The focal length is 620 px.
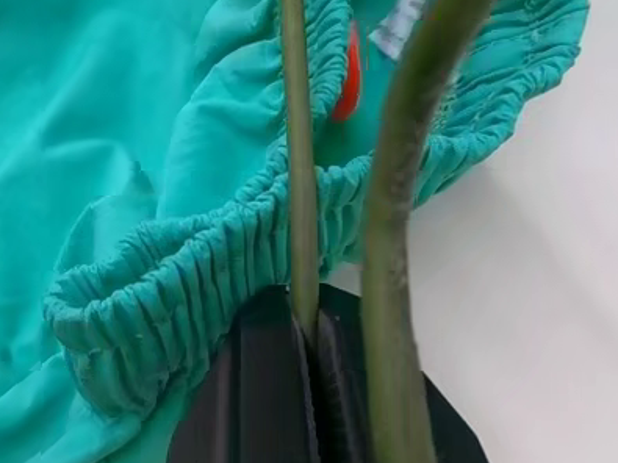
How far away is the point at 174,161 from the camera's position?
0.110m

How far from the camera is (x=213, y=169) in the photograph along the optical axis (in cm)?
10.7

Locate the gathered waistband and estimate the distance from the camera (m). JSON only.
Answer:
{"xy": [196, 262], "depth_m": 0.081}

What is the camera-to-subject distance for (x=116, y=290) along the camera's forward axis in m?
0.089

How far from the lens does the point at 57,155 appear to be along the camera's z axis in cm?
13.7

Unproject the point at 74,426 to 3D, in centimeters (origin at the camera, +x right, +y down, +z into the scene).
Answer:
(-3.9, 3.2, 9.7)

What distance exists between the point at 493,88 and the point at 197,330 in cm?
6.6

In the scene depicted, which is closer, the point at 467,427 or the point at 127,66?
the point at 467,427

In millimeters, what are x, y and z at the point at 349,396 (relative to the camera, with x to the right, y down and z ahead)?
(4, 18, 66)

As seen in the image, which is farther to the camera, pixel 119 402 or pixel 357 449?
pixel 119 402

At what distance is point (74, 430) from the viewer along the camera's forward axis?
0.316 ft

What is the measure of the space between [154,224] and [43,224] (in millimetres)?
53

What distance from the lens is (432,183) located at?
10.3 centimetres

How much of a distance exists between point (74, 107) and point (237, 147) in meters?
0.059

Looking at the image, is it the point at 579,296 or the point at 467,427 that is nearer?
the point at 467,427

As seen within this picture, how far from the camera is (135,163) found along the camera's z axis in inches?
5.26

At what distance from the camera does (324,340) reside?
74 mm
